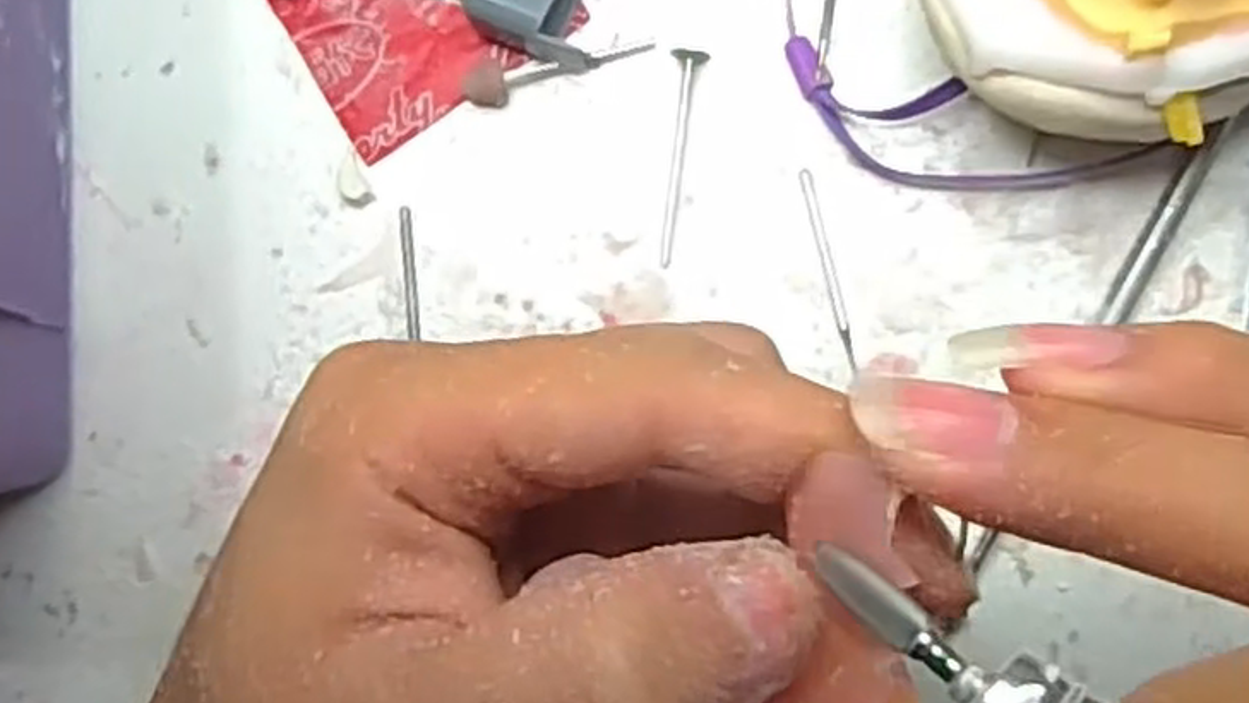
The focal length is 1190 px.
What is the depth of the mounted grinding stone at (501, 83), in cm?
25.5
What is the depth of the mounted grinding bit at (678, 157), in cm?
25.1
